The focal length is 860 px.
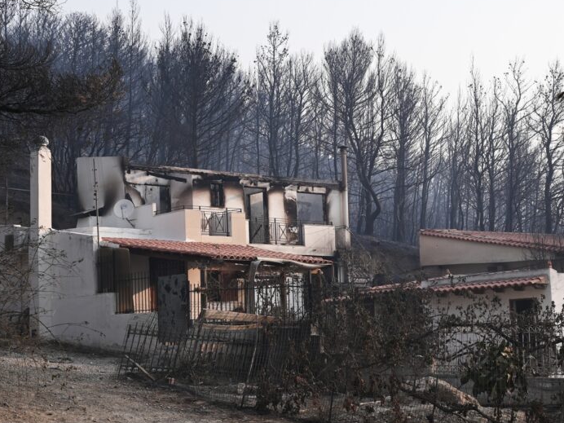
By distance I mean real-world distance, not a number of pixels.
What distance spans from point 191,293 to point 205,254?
472 cm

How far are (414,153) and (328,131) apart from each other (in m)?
6.28

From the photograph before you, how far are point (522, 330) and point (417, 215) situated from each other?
62022mm

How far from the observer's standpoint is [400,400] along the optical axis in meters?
13.6

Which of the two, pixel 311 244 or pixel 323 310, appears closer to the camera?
pixel 323 310

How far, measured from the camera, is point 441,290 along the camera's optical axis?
953 inches

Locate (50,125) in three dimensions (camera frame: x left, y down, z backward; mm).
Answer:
(3343, -1250, -12558)

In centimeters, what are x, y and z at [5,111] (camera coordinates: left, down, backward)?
(383, -139, -1202)

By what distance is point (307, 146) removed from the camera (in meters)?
62.9

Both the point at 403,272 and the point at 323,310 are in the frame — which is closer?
the point at 323,310

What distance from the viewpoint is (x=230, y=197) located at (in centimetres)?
3844

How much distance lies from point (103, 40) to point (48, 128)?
142 ft

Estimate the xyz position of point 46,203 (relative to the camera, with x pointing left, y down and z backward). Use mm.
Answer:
(6926, -239, -25470)

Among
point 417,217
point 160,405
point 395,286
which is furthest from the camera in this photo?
point 417,217

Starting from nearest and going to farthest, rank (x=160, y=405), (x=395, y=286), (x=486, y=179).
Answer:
(x=160, y=405)
(x=395, y=286)
(x=486, y=179)

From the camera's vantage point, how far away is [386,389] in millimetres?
14034

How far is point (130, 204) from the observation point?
33.5 m

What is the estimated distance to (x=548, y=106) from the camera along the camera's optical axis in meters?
52.1

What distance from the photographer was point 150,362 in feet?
56.1

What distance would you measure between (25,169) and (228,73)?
11791mm

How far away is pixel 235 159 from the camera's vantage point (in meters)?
65.7

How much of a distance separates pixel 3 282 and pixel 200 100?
3524cm

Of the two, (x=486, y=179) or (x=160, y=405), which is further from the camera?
(x=486, y=179)
